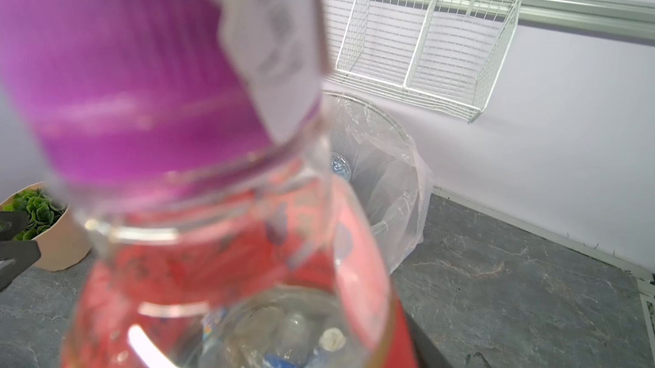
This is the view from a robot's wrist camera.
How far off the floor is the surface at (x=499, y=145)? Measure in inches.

5.7 inches

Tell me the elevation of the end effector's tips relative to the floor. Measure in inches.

17.2 inches

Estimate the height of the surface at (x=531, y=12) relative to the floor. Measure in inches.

14.8 inches

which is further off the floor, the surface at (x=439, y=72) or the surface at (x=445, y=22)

the surface at (x=445, y=22)

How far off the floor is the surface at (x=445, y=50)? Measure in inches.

11.6 inches

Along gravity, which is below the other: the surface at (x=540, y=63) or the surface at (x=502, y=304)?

the surface at (x=502, y=304)

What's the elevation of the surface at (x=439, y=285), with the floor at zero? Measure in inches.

0.0 inches

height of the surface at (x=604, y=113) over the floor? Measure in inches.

10.0 inches

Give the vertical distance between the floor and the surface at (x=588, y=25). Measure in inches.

14.7 inches

